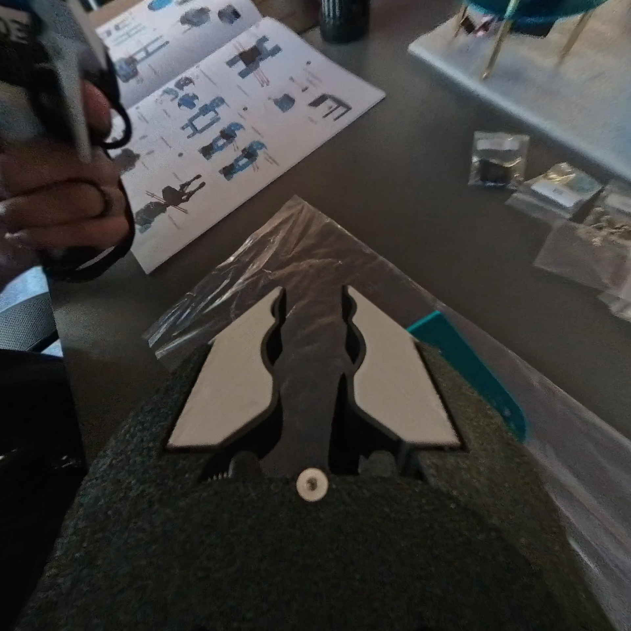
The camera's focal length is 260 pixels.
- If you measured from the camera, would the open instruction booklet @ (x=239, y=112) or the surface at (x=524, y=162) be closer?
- the surface at (x=524, y=162)
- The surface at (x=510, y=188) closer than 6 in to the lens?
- no
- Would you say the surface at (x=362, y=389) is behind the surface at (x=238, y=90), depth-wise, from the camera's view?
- no
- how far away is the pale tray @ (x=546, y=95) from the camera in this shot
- ~9.1 in
